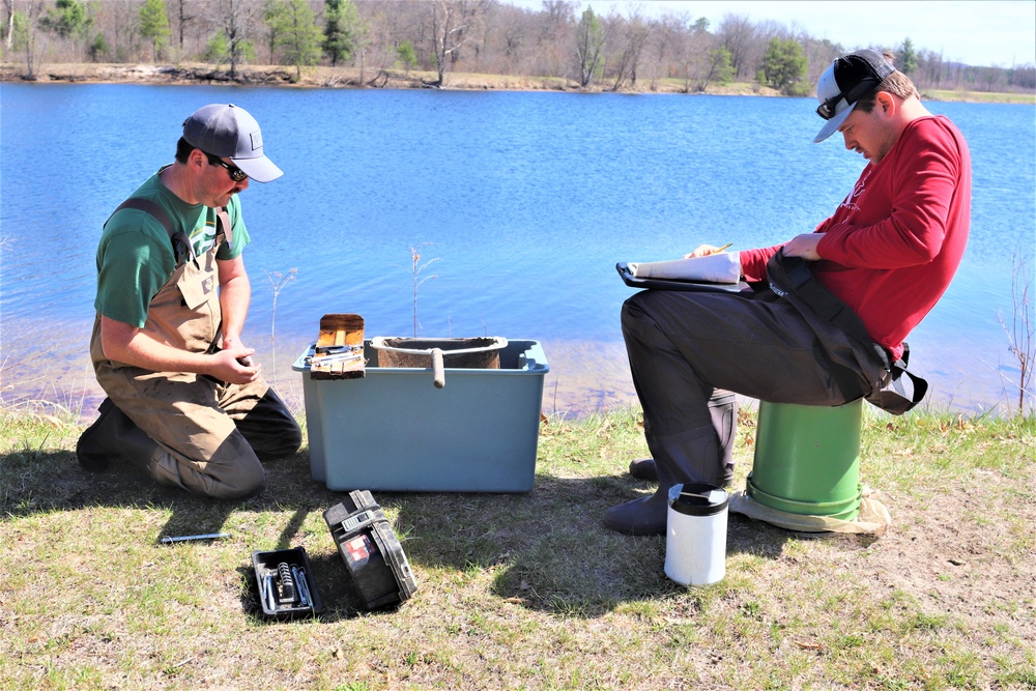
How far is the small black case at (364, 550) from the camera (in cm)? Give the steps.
Edge pixels: (349, 492), (398, 603)
Physical span ≈ 36.2 cm
Span in pixels = √((398 - 349)² + (603 - 492)²) = 121 px
Focal length ≈ 880 px
Depth = focal length × physical span / span in pixels = 880 × 36.2 / 121 = 263.3 cm
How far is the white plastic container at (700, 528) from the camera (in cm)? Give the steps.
Edge pixels: (698, 482), (694, 585)
Physical span ≈ 31.8 cm
Span in pixels = √((698 - 694)² + (585 - 482)²) = 103 px
Depth = focal length × physical span / span in pixels = 880 × 31.8 / 103 = 271.7 cm
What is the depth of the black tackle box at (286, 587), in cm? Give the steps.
Edge pixels: (281, 549), (294, 617)
Physical span ≈ 20.9 cm
Span in pixels = √((294 - 281)² + (617 - 549)²) = 69 px
Depth = focal length × physical span / span in pixels = 880 × 20.9 / 69 = 266.6 cm
